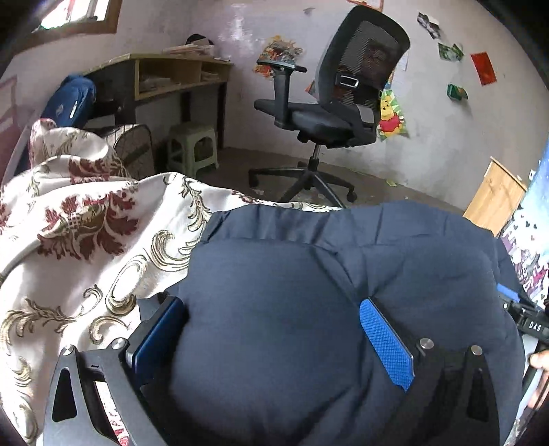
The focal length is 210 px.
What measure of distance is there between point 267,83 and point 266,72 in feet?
0.293

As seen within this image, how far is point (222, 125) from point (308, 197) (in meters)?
0.911

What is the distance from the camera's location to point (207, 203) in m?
0.274

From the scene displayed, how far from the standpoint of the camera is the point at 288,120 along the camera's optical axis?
2.321ft

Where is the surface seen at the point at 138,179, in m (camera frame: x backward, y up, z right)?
(-0.418, 0.142, -0.319)

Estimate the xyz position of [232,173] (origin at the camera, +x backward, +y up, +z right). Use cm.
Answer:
(-127.5, 41.5, -25.0)

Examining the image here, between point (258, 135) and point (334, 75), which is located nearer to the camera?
point (334, 75)

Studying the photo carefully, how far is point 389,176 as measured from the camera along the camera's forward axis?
5.269ft

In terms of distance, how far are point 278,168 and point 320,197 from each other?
11.89 inches

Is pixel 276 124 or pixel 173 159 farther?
pixel 173 159

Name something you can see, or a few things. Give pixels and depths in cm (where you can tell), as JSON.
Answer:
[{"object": "jacket", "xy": [274, 308]}, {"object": "floral bedspread", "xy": [86, 239]}, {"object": "desk", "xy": [171, 75], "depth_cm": 58.0}, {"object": "office chair", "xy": [336, 113], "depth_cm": 63.4}, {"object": "green stool", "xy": [193, 148], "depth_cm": 109.2}]

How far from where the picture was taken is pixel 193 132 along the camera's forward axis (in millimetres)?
1060

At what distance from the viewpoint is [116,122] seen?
41.5cm

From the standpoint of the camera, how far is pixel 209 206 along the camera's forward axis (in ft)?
0.896

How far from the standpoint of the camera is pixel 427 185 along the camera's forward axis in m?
1.579

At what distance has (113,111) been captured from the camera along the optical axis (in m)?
0.388

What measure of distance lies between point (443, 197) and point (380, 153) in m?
0.935

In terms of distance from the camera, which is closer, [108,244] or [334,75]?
[108,244]
